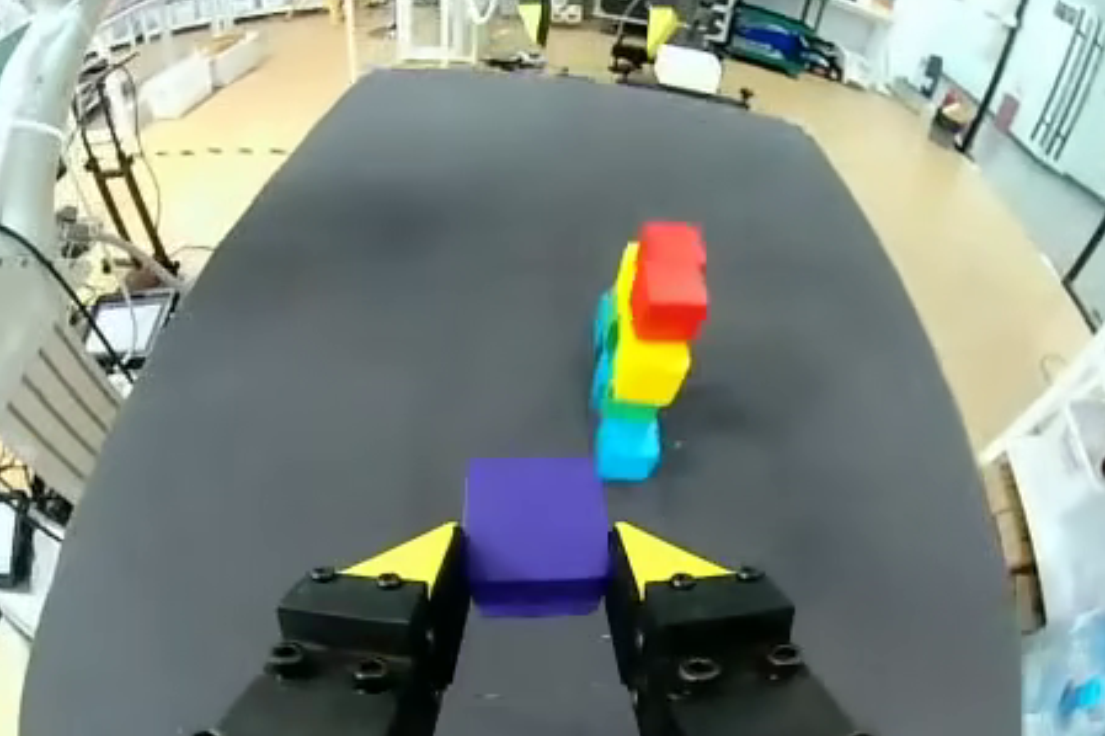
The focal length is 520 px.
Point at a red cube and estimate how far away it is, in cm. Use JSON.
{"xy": [668, 286], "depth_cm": 23.9}
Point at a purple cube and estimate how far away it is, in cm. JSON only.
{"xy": [535, 520], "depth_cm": 9.8}
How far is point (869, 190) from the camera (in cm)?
224.4
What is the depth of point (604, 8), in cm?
317.0
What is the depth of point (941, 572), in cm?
26.6
